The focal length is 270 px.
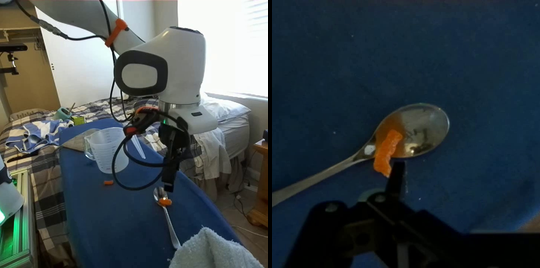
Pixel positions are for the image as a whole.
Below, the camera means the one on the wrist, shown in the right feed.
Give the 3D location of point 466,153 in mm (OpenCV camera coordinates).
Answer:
(44, 14, 193)

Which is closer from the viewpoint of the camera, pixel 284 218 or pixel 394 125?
pixel 394 125

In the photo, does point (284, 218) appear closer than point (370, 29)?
No

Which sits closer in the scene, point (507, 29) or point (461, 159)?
point (507, 29)

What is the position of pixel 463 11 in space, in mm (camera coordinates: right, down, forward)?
(37, -78, 172)

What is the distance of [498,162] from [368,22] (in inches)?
5.12

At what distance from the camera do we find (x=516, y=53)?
0.18m

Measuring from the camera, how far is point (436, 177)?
198 millimetres

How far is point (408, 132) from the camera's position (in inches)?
7.47

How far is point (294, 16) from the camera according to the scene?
0.18 m

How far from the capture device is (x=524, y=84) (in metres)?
0.18

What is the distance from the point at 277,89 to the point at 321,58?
0.04 metres

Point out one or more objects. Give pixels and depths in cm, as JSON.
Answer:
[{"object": "silver spoon", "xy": [338, 167], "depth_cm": 20.0}]

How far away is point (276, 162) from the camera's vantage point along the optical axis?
20.2cm

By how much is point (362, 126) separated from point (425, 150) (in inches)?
1.86

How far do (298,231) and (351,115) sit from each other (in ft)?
0.33

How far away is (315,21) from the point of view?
180 millimetres

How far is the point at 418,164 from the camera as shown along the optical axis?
19.7cm
